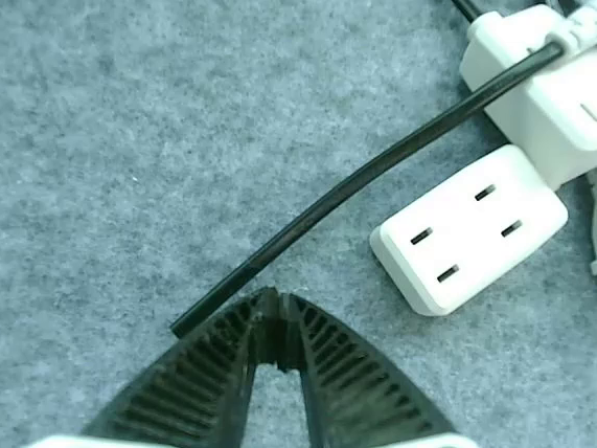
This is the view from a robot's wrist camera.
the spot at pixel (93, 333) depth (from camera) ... 13 centimeters
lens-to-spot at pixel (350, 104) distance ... 14 centimeters
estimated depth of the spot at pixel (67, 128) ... 14 centimeters
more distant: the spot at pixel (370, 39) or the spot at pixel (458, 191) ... the spot at pixel (370, 39)
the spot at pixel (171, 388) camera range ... 9 centimeters
